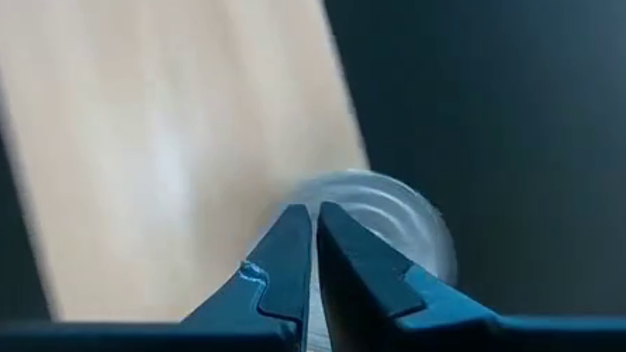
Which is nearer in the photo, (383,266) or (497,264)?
(383,266)

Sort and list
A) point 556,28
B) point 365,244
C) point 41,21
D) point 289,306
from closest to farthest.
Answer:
point 289,306 → point 365,244 → point 41,21 → point 556,28

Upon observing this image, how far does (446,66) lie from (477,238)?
12.5 centimetres

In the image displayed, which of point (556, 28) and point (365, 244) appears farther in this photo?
point (556, 28)

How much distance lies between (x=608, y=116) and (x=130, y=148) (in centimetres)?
33.7

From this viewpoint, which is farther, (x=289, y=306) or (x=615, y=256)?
(x=615, y=256)

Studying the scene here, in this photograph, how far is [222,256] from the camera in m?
0.276

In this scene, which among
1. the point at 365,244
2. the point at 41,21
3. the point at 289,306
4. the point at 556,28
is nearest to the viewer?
the point at 289,306

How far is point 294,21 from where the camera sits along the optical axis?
0.904ft

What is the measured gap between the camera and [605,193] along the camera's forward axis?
0.351m

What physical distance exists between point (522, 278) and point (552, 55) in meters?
0.163

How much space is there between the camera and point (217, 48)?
0.270 metres

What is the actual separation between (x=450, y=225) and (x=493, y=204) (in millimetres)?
35

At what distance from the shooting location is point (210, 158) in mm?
273

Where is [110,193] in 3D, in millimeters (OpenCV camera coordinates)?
(-122, 11, 266)

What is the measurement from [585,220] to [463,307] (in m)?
0.336

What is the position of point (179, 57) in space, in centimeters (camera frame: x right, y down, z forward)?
(-8.1, -7.2, 26.7)

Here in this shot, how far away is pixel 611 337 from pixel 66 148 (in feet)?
0.928

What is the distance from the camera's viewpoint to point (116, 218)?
0.876ft

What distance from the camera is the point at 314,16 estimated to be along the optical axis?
0.277m

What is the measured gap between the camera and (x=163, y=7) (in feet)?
0.869

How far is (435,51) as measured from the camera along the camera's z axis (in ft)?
1.085

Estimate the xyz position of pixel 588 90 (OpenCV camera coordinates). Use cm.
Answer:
(20.1, -6.3, 34.6)
